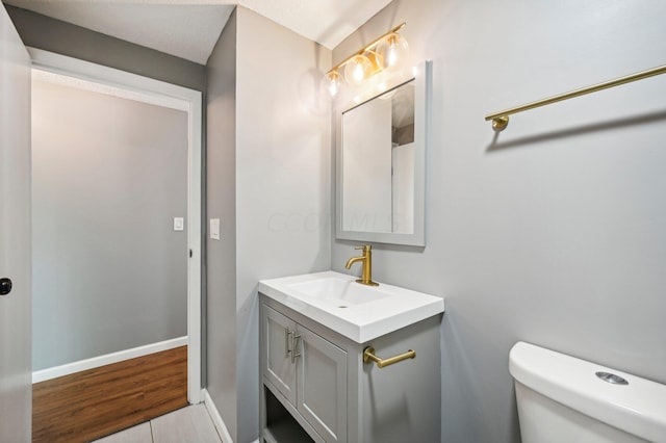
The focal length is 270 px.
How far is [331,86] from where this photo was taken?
5.02 feet

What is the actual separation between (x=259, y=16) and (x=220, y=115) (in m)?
0.56

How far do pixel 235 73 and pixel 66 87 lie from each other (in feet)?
5.70

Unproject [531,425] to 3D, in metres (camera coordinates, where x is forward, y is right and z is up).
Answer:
(0.73, 0.53, -0.55)

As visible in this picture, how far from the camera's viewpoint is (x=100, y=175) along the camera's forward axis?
220cm

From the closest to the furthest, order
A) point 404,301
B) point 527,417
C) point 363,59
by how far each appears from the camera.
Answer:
point 527,417
point 404,301
point 363,59

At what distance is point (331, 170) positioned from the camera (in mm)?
1665

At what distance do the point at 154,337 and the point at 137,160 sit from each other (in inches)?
61.9

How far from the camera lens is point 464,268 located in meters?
1.04

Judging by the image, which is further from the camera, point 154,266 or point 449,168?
point 154,266

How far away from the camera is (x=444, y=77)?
110 cm

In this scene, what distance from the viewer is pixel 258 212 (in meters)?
1.41

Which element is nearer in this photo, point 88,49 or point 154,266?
point 88,49

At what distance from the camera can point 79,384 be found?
6.44ft

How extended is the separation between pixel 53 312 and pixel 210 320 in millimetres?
1346

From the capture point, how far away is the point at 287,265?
151cm

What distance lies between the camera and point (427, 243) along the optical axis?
1.17 m

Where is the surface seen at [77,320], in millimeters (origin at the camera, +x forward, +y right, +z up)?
(2119, -1999, -778)

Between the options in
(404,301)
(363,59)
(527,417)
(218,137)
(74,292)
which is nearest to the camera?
(527,417)

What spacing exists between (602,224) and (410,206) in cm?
62

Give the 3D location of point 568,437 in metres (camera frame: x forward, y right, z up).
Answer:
(0.65, 0.56, -0.52)

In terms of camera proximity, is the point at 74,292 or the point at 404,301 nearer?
the point at 404,301

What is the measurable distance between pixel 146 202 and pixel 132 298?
0.84 meters
